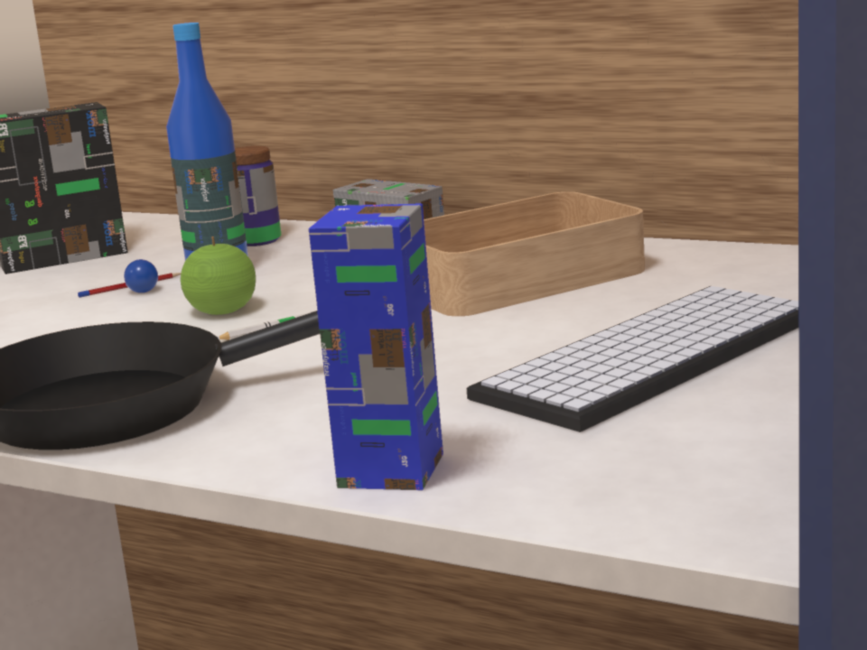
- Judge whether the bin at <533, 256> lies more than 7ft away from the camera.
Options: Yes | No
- No
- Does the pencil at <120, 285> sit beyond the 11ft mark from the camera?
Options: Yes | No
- No
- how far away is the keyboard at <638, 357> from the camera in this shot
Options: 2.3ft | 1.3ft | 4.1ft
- 4.1ft
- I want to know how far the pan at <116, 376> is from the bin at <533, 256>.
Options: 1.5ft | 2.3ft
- 1.5ft
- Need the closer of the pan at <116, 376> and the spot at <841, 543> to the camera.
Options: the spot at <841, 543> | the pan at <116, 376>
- the spot at <841, 543>
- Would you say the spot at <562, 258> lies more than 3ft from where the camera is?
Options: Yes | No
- Yes
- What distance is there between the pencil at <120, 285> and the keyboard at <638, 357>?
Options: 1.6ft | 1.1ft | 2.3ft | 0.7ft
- 2.3ft
